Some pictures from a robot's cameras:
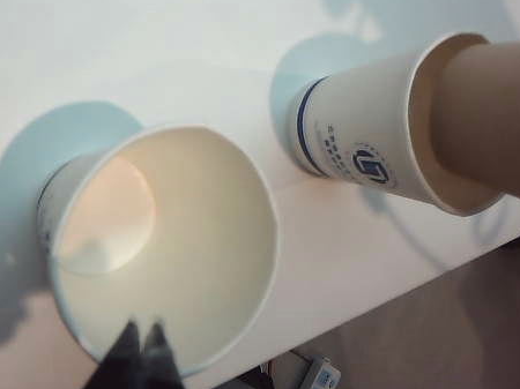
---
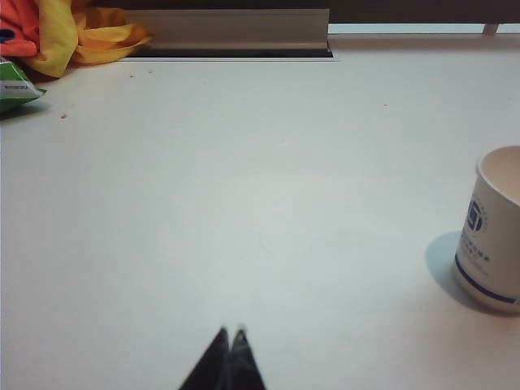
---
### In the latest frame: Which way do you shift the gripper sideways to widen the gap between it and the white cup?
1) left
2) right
1

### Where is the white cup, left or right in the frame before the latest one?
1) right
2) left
2

